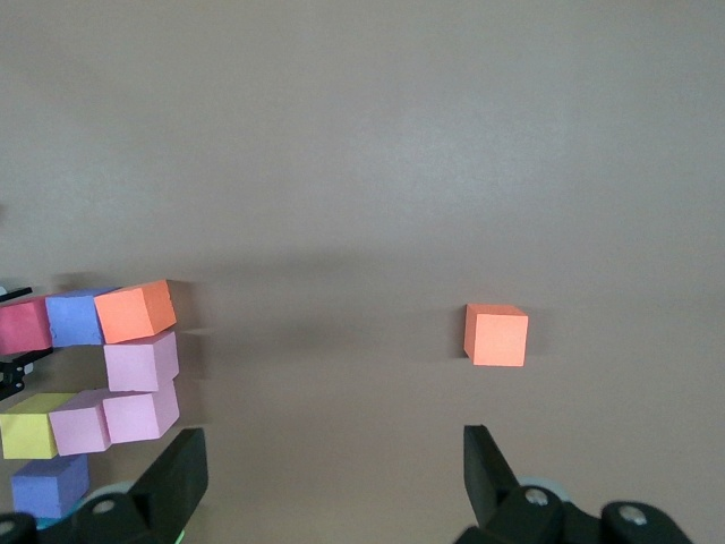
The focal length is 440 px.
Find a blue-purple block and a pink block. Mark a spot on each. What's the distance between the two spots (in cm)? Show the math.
Blue-purple block: pixel (71, 311), depth ≈ 51.9 cm
Pink block: pixel (137, 416), depth ≈ 53.7 cm
Gap in the image plane ≈ 14.9 cm
Depth gap = 53.7 - 51.9 = 1.8 cm
Distance = √(gap in the image plane² + depth gap²) = √(14.9² + 1.8²) = 15.0 cm
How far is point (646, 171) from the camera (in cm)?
53.2
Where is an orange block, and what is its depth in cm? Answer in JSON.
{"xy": [494, 342], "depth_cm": 51.0}
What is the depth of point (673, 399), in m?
0.575
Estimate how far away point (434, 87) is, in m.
0.526
